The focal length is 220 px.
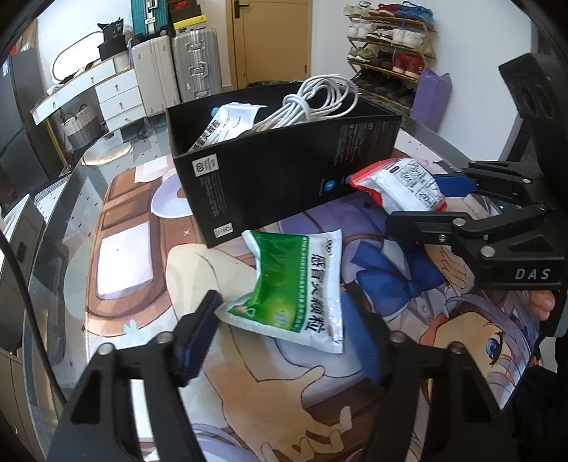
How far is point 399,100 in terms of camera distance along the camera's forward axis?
3.764 ft

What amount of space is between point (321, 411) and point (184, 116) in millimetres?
243

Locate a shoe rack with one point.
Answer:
[391,51]

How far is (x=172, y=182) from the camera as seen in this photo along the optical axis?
0.202 metres

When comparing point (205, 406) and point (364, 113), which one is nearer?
point (205, 406)

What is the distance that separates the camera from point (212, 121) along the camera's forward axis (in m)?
0.165

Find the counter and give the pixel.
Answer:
[114,255]

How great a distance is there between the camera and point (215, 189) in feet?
0.385

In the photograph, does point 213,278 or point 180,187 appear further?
point 180,187

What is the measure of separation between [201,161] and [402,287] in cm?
14.5

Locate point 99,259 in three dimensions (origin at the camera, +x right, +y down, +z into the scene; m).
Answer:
(-0.159, 0.023, 0.139)

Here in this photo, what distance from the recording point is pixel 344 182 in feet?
0.565

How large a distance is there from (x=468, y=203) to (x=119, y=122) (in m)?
2.014

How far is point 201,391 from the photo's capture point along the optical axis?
0.289ft

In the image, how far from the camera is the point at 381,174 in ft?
0.451

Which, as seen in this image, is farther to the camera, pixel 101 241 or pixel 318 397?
pixel 101 241

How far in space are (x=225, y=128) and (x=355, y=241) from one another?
5.36 inches

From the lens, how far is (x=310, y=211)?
173 mm

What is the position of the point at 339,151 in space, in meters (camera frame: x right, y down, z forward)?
(0.039, -0.056, 0.144)
